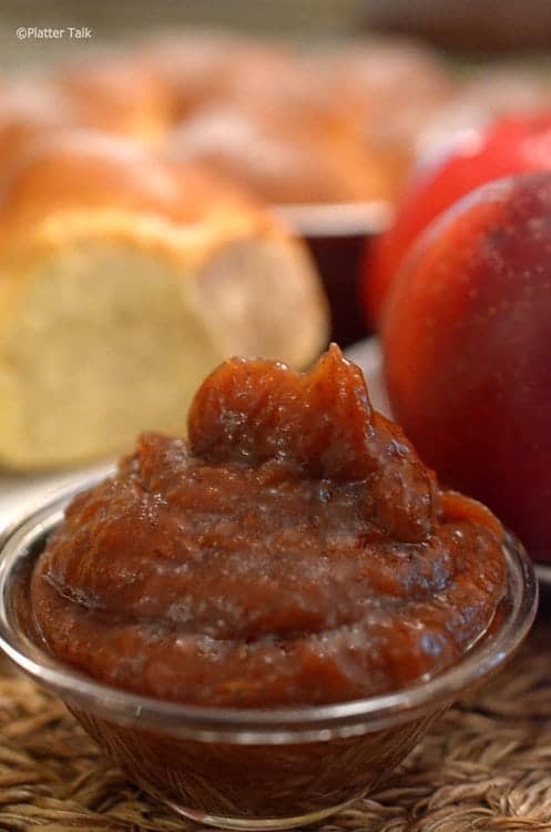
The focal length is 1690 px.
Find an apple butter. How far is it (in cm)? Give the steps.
Pixel: (271, 553)
Edges: (34, 579), (500, 526)
Span in pixels = √((500 − 34)² + (579 − 526)²) = 469 px
True span ≈ 7.2 cm
Distance = focal length × true span ÷ span in pixels = 1690 × 7.2 ÷ 469 = 25.9 cm
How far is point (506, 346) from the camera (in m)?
0.293
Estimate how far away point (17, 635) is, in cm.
26.1
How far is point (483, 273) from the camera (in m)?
0.297
